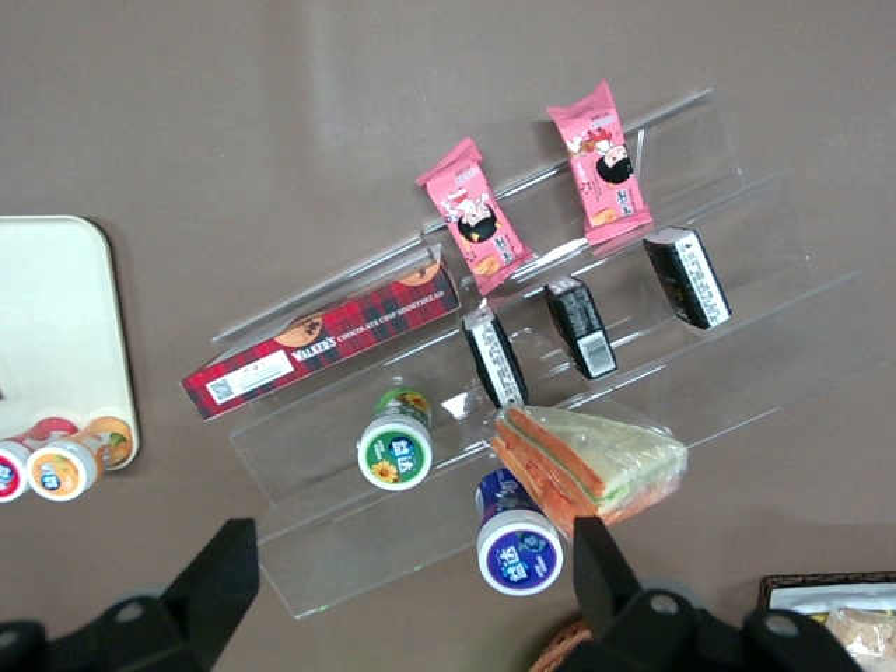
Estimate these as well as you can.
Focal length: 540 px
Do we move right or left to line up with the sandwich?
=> right
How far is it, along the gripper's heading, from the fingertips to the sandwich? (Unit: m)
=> ~0.165 meters
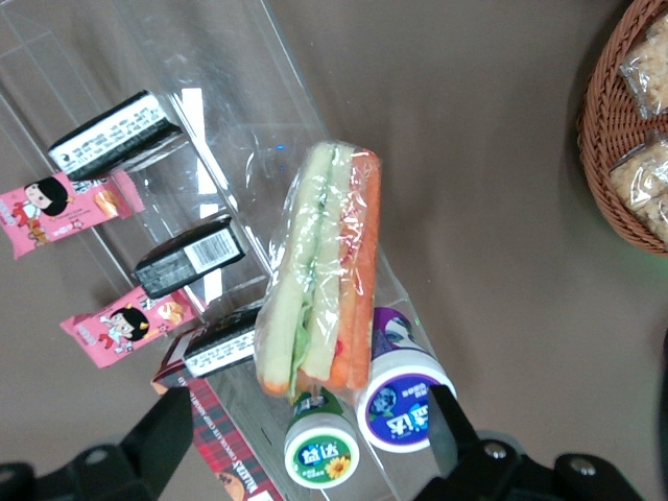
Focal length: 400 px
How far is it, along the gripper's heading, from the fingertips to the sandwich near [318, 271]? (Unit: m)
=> ~0.044 meters
